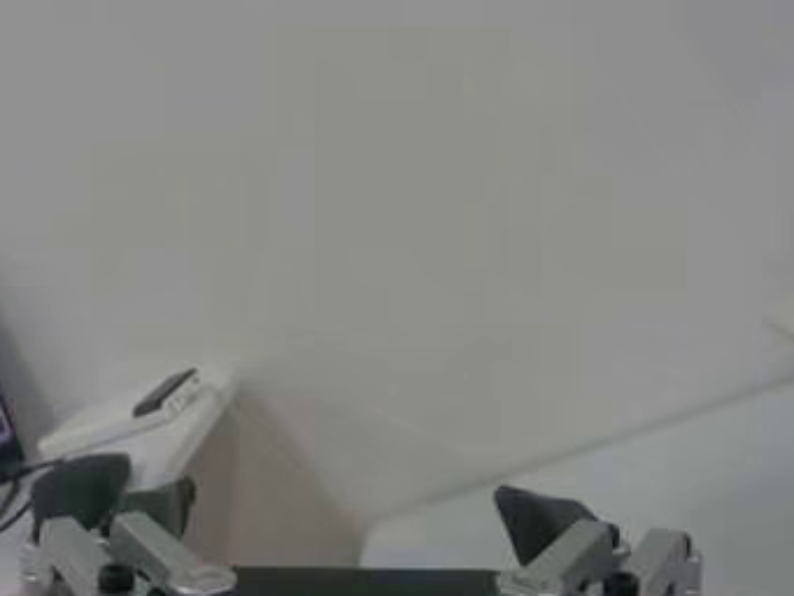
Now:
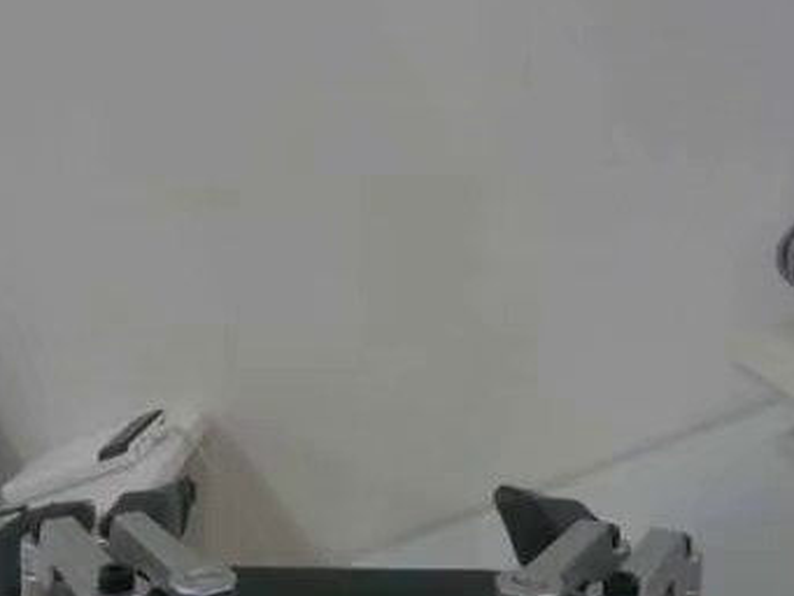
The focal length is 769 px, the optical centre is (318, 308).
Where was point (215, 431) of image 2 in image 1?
[246, 393]
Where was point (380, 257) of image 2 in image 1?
[413, 220]
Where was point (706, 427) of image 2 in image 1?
[738, 396]
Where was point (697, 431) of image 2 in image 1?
[728, 400]
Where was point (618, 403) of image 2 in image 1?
[648, 371]
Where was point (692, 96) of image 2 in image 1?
[734, 60]
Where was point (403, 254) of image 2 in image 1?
[436, 218]
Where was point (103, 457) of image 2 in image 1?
[137, 414]
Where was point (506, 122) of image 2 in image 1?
[542, 85]
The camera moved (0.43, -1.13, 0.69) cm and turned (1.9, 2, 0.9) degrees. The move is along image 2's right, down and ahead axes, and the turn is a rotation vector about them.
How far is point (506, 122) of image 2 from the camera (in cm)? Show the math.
Same point in image 1: (542, 85)
Lens distortion: small
Without the rotation = (542, 85) rotated by (-1.9, -2, -0.9) degrees = (508, 111)
Shift in y = 111 − 122 = -11 px
Pixels from centre = 111 − 308 = -197 px
Depth = (focal length × move down − pixels from centre × move ahead) / shift = (769 × (-1.13) − (-197) × 0.69) / (-11) = (-868.97 − (-135.93)) / (-11) = -733.04 / (-11) = 66.6 cm
